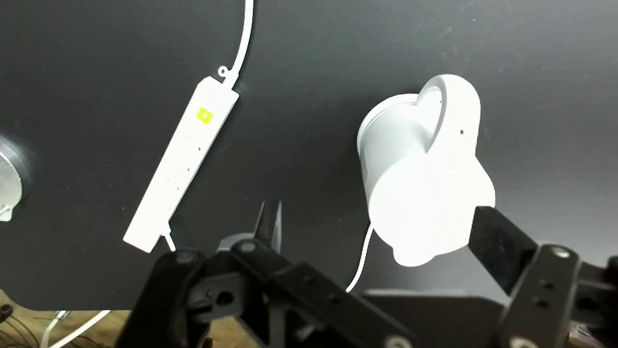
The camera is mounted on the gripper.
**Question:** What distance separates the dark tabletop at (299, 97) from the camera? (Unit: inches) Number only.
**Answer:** 19.3

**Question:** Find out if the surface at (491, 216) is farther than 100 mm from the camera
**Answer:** Yes

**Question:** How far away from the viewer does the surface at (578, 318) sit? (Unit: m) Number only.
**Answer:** 0.114

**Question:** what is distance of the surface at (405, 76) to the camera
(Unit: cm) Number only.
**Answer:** 46.6

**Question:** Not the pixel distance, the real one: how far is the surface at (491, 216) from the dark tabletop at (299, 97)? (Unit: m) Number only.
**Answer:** 0.380

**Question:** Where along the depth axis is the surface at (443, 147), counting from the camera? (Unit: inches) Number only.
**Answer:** 13.0

